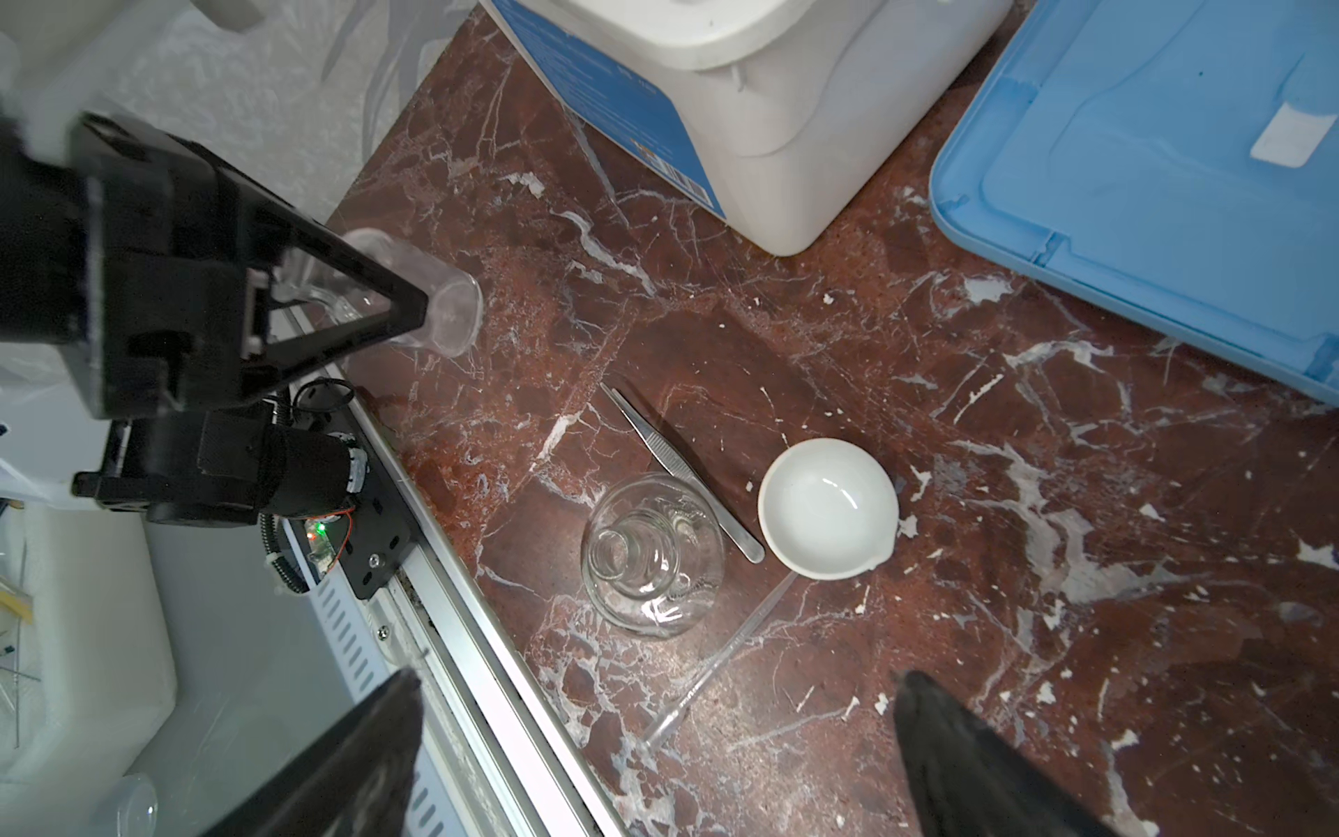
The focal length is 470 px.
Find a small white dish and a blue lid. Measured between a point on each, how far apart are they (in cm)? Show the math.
Small white dish: at (825, 495), depth ≈ 24.5 cm
Blue lid: at (1137, 167), depth ≈ 22.9 cm
Offset in the image plane ≈ 21.1 cm
Depth offset = 24.5 − 22.9 = 1.6 cm
Straight-line distance = √(offset in the image plane² + depth offset²) = √(21.1² + 1.6²) = 21.2 cm
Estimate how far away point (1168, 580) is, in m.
0.20
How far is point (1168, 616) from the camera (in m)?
0.20
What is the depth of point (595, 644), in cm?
29.3
